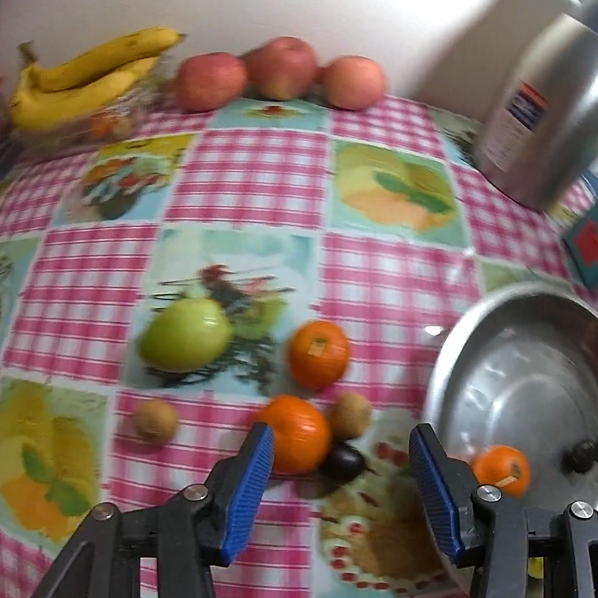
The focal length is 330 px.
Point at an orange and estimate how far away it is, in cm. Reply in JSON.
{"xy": [301, 430], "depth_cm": 15.1}
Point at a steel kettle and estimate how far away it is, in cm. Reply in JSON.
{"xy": [524, 136], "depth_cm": 22.9}
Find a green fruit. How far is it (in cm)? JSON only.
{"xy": [185, 336], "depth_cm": 15.7}
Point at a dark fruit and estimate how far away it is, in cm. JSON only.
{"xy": [343, 465], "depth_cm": 15.8}
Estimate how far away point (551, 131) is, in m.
0.208
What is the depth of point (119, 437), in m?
0.160
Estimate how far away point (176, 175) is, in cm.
22.8
